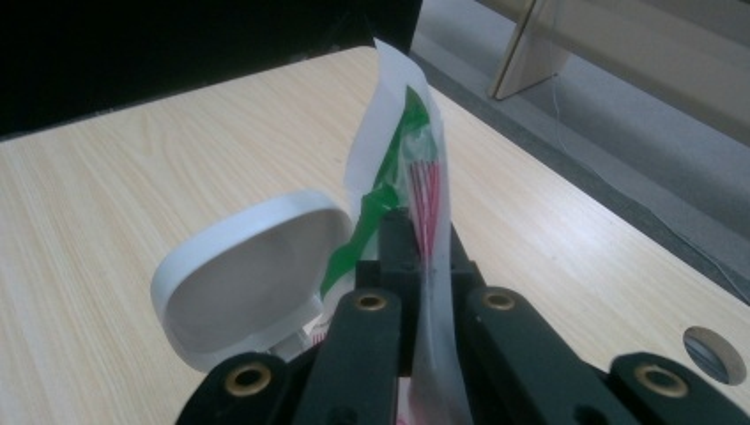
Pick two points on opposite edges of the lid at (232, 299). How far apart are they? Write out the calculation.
Real size ≈ 6.4 cm
Edges: (164, 331), (329, 254)
Apparent size = √((329 − 164)² + (331 − 254)²) = 182 px
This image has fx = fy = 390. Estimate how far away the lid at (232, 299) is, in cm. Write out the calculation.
Depth = focal length × real size / apparent size = 390 × 6.4 / 182 = 13.7 cm
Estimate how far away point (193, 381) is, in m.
0.25
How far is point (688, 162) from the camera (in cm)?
178.0
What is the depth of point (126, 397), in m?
0.24
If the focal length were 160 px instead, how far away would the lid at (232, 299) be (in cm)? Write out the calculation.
Depth = focal length × real size / apparent size = 160 × 6.4 / 182 = 5.6 cm
